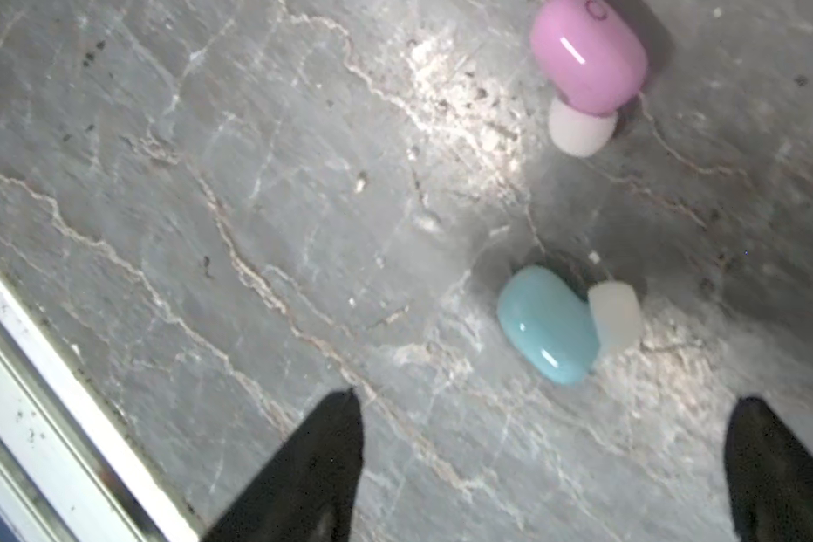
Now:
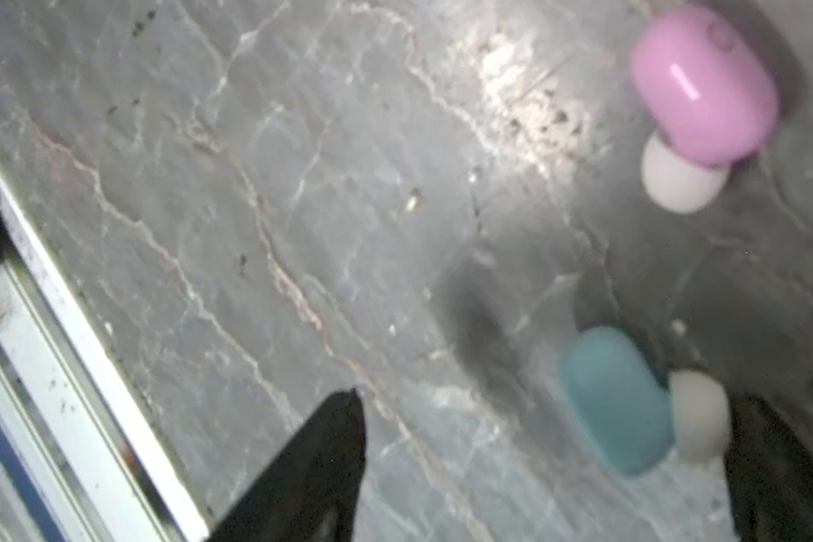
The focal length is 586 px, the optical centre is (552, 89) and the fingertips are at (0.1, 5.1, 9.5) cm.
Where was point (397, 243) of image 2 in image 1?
[349, 223]
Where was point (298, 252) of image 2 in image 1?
[259, 246]
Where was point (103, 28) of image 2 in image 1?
[53, 62]
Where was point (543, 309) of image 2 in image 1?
[481, 261]
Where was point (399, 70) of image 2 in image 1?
[339, 69]
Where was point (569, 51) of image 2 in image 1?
[482, 37]
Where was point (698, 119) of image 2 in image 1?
[585, 77]
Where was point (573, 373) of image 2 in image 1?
[512, 311]
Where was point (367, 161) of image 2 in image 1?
[317, 153]
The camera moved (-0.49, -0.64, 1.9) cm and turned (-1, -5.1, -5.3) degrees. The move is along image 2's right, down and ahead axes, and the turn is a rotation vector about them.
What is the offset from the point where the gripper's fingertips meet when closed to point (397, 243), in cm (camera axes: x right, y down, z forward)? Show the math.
In image 1: (349, 223)
Lens distortion: small
Without the rotation = (349, 223) rotated by (1, 5.1, 5.3) degrees = (396, 192)
Shift in y = 192 − 243 = -51 px
Pixels from centre = 192 − 89 = 103 px
Depth = (focal length × move down − pixels from centre × move ahead) ÷ shift = (586 × (-0.64) − 103 × 1.9) ÷ (-51) = (-375.04 − 195.7) ÷ (-51) = -570.74 ÷ (-51) = 11.2 cm
Right of the camera ≈ -2.9 cm
Down from the camera ≈ 2.7 cm
From the fingertips = (right, down, depth) − fingertips = (-2.9, 2.7, 11.2) − (0.1, 5.1, 9.5) = (-3.0, -2.4, 1.7) cm
Between the fingers? no
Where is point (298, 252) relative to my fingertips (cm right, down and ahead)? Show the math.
In image 1: (259, 246)
Lens distortion: small
Without the rotation = (259, 246) rotated by (1, 5.1, 5.3) degrees = (311, 205)
Shift in y = 205 − 252 = -47 px
Pixels from centre = 205 − 89 = 116 px
Depth = (focal length × move down − pixels from centre × move ahead) ÷ shift = (586 × (-0.64) − 116 × 1.9) ÷ (-47) = (-375.04 − 220.4) ÷ (-47) = -595.44 ÷ (-47) = 12.7 cm
Right of the camera ≈ -5.5 cm
Down from the camera ≈ 3.3 cm
From the fingertips = (right, down, depth) − fingertips = (-5.5, 3.3, 12.7) − (0.1, 5.1, 9.5) = (-5.6, -1.8, 3.2) cm
Between the fingers? no
